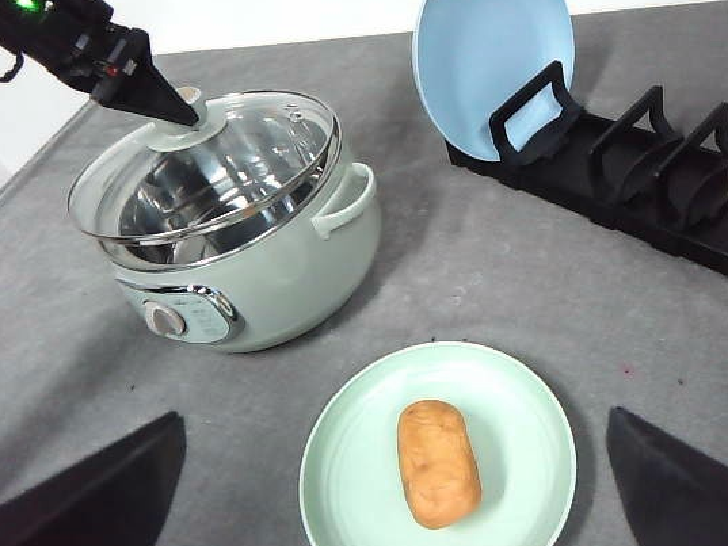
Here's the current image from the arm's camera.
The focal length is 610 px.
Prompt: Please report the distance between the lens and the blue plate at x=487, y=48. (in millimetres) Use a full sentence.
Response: The camera is separated from the blue plate at x=487, y=48 by 619 mm.

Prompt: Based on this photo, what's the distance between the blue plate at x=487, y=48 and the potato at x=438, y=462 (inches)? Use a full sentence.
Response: The distance separating the blue plate at x=487, y=48 and the potato at x=438, y=462 is roughly 16.6 in.

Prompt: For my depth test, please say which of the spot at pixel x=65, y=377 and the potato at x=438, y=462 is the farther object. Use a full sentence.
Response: Of the spot at pixel x=65, y=377 and the potato at x=438, y=462, the more distant from the viewpoint is the spot at pixel x=65, y=377.

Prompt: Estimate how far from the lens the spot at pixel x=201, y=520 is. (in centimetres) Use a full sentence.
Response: In this image, the depth of the spot at pixel x=201, y=520 is roughly 49.1 cm.

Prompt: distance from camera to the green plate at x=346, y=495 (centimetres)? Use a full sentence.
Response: Looking through the camera, the green plate at x=346, y=495 is about 45.6 cm away.

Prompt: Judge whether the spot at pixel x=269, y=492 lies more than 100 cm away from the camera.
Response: No

